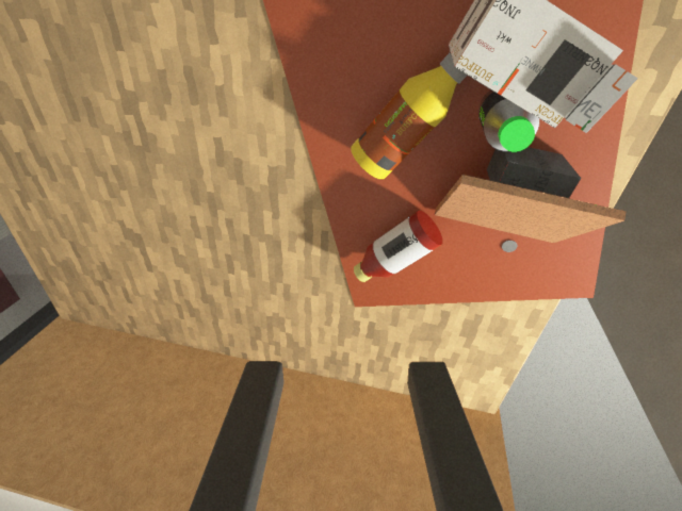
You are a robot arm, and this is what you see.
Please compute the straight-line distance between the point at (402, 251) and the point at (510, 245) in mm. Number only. 163
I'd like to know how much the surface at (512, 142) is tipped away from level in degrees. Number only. 0
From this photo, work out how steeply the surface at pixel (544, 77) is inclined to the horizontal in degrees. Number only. 0
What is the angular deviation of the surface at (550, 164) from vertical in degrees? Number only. 0
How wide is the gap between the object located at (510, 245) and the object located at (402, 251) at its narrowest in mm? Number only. 91
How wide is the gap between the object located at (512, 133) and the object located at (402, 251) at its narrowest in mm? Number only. 131
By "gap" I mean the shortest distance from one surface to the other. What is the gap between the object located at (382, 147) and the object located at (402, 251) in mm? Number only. 69
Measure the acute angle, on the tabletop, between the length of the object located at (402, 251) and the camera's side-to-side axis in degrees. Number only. 46
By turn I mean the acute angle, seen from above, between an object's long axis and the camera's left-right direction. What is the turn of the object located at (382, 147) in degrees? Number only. 52
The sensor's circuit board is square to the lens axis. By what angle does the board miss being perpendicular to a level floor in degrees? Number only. 53
